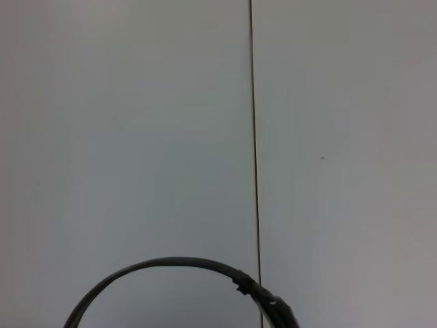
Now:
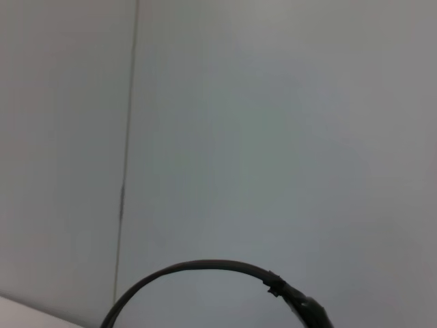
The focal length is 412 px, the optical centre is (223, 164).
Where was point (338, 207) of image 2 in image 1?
[171, 172]
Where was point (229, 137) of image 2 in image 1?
[68, 120]
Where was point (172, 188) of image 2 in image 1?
[13, 175]
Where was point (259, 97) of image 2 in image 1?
[93, 81]
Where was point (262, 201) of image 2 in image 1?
[106, 176]
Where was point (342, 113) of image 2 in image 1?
[167, 92]
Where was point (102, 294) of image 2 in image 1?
out of view
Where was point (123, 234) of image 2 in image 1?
out of view
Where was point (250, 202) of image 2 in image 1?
[94, 178]
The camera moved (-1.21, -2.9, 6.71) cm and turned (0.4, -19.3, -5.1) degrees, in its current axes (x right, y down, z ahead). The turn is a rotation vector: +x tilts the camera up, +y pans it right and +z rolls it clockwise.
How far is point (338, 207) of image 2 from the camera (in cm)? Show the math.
Match in image 1: (171, 172)
Lens distortion: small
Without the rotation = (171, 172) rotated by (-0.4, 19.3, 5.1) degrees = (311, 177)
Parallax in y = 177 - 207 = -30 px
Pixels from centre = 177 - 164 = 13 px
Depth = (focal length * move down - pixels from centre * move ahead) / parallax = (412 * (-2.9) - 13 * 6.71) / (-30) = (-1194.8 - 87.23) / (-30) = -1282.03 / (-30) = 42.7 cm
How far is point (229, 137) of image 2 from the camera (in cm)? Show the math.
Match in image 1: (68, 120)
Lens distortion: small
Without the rotation = (68, 120) rotated by (-0.4, 19.3, 5.1) degrees = (217, 119)
Parallax in y = 119 - 137 = -18 px
Pixels from centre = 119 - 164 = -45 px
Depth = (focal length * move down - pixels from centre * move ahead) / parallax = (412 * (-2.9) - (-45) * 6.71) / (-18) = (-1194.8 - (-301.95)) / (-18) = -892.85 / (-18) = 49.6 cm
